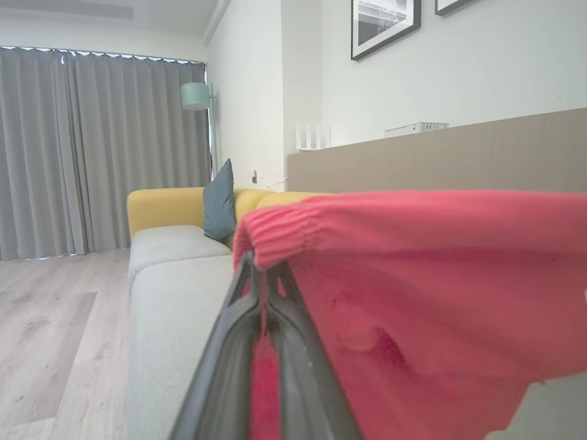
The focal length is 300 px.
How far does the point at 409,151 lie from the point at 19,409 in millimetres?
1608

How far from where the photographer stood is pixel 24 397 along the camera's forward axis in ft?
2.993

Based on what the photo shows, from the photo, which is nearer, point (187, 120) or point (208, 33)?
point (208, 33)

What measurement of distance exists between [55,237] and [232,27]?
2697 mm

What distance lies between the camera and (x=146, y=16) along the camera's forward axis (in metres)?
2.890

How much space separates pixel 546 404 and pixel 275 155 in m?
1.745

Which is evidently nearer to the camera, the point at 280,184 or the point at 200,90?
the point at 280,184

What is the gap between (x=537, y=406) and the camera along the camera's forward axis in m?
0.504

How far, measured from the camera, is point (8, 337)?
129.3cm

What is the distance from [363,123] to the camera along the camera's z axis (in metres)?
1.669

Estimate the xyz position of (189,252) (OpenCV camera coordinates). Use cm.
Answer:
(-56.9, 17.5, 158.1)

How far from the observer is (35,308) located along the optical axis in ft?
5.334

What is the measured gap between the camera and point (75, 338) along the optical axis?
131.5 centimetres

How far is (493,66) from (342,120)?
2.747 feet

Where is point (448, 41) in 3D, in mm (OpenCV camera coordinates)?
(595, -690, 1221)

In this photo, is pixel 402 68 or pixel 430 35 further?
pixel 402 68

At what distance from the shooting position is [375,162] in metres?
1.229

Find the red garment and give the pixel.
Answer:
(420,274)
